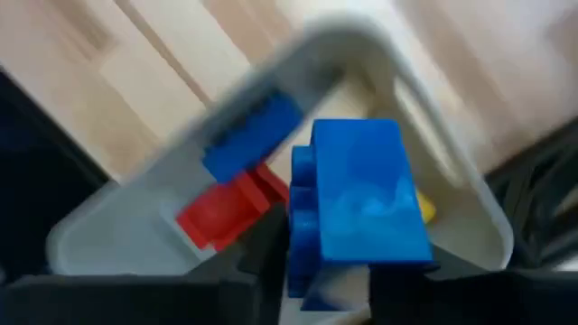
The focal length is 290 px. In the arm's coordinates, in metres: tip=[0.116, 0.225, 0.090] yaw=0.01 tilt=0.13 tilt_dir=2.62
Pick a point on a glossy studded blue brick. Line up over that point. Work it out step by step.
Glossy studded blue brick: at (357, 194)
Where the gripper would land: (323, 214)
Error right in the picture ≈ 0.007 m
Error up in the picture ≈ 0.025 m
Picture right, in the arm's axes = (cos(yaw), sin(yaw)) = (cos(0.01), sin(0.01)) = (1.000, 0.010)
Picture up, in the arm's axes = (-sin(yaw), cos(yaw)) = (-0.010, 1.000)
Move = error right · picture right + error up · picture up = 0.007 · (1.000, 0.010) + 0.025 · (-0.010, 1.000) = (0.007, 0.025) m
Goal = tip + move = (0.116, 0.225) + (0.007, 0.025) = (0.123, 0.250) m
Distance to move = √(0.007² + 0.025²) = 0.026 m
Lined up to begin with (within 0.02 m)? 0.026 ≥ 0.02, so no
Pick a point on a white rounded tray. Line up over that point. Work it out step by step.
White rounded tray: at (452, 171)
Where the gripper would land: (323, 214)
Error right in the picture ≈ 0.087 m
Error up in the picture ≈ -0.013 m (measured parallel to the ground, though from here the point appears above the landing spot)
Picture right, in the arm's axes = (cos(yaw), sin(yaw)) = (cos(0.01), sin(0.01)) = (1.000, 0.010)
Picture up, in the arm's axes = (-sin(yaw), cos(yaw)) = (-0.010, 1.000)
Move = error right · picture right + error up · picture up = 0.087 · (1.000, 0.010) + (-0.013) · (-0.010, 1.000) = (0.087, -0.012) m
Goal = tip + move = (0.116, 0.225) + (0.087, -0.012) = (0.203, 0.213) m
Distance to move = √(0.087² + (-0.012)²) = 0.088 m
Lined up to begin with (within 0.02 m)? 0.088 ≥ 0.02, so no
